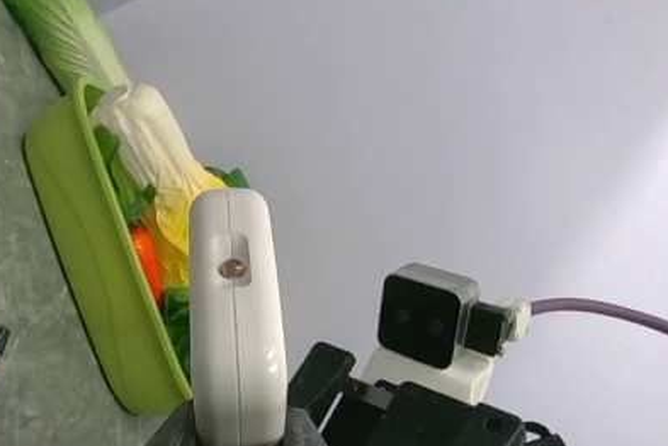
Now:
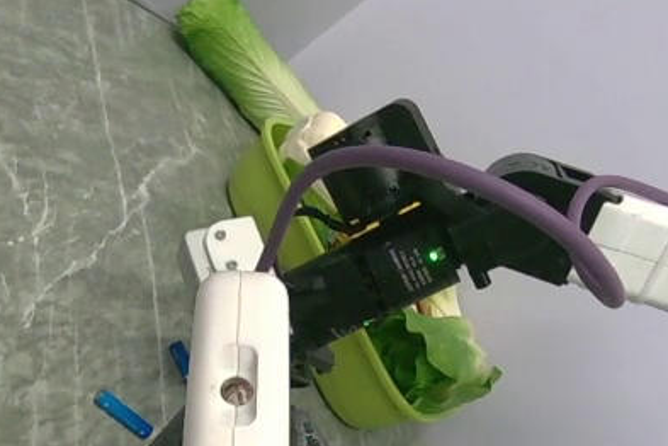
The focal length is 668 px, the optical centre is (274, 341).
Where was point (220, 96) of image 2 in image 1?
[20, 36]
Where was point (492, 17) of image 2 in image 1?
[306, 30]
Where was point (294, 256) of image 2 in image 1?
[97, 231]
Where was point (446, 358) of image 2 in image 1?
hidden
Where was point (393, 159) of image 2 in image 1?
moved
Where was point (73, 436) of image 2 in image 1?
out of view
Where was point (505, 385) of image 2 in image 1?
hidden
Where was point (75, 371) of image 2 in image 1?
out of view
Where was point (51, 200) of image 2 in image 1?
out of view
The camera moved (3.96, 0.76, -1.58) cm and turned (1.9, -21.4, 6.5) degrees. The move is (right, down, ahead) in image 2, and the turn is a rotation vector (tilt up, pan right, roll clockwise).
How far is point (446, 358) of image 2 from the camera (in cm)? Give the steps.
Match in image 1: hidden, so can't triangulate
Depth ~ 62.0 cm
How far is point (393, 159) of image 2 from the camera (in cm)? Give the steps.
Match in image 1: it moved, so can't triangulate
Depth ~ 33.5 cm
